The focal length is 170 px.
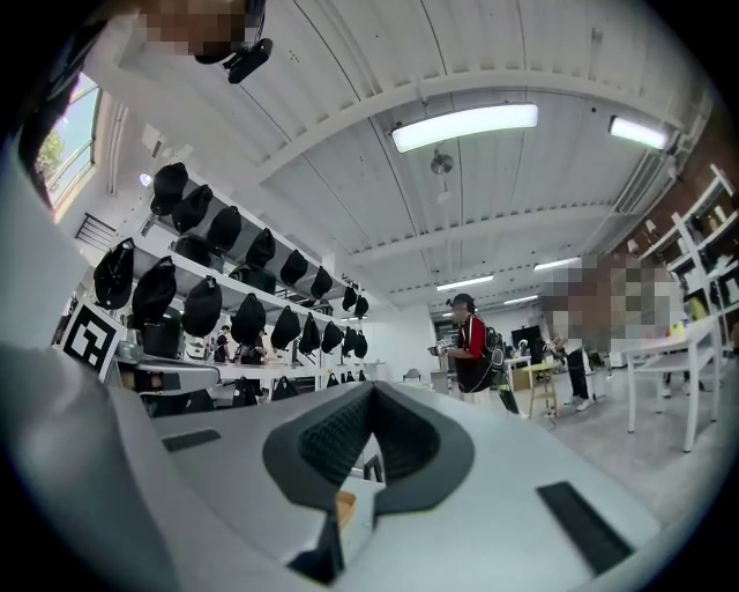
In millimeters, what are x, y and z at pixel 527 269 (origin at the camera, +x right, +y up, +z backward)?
(3758, 648, -3445)

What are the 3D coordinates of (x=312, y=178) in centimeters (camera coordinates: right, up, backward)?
(-66.7, 127.7, -162.6)

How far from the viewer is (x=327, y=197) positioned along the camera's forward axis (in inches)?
74.21

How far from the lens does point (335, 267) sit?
249.1cm

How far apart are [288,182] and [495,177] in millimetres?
2388

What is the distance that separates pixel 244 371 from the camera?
0.68m

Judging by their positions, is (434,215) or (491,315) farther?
(491,315)

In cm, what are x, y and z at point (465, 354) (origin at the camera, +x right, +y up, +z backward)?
(83.2, -52.5, -143.1)

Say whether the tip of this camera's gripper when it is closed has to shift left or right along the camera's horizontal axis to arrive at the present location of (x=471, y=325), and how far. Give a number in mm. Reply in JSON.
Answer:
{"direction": "right", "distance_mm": 912}

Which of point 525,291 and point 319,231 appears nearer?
point 319,231

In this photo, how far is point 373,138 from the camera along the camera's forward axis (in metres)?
1.27

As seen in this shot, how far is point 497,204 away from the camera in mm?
1932

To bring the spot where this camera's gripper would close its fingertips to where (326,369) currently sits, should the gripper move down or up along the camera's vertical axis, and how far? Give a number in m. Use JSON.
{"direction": "down", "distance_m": 0.503}

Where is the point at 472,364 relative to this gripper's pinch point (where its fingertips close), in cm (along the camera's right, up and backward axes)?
(92.1, -57.9, -132.0)

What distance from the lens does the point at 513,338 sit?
4.36 meters

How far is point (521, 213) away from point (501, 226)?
1.370 feet

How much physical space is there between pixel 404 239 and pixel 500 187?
1544mm

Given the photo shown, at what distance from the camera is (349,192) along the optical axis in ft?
6.08

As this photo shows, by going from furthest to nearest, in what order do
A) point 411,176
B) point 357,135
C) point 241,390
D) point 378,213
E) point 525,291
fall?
point 525,291 → point 378,213 → point 411,176 → point 357,135 → point 241,390

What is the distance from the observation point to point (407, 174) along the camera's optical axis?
1.64m

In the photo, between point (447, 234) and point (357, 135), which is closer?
point (357, 135)

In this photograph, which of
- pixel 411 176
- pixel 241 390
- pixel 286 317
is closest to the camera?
pixel 241 390

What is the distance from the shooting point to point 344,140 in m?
1.28

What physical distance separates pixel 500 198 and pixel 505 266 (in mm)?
2155

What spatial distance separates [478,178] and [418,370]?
4.51 m

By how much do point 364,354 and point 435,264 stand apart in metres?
2.45

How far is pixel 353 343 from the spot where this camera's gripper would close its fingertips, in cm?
153.8
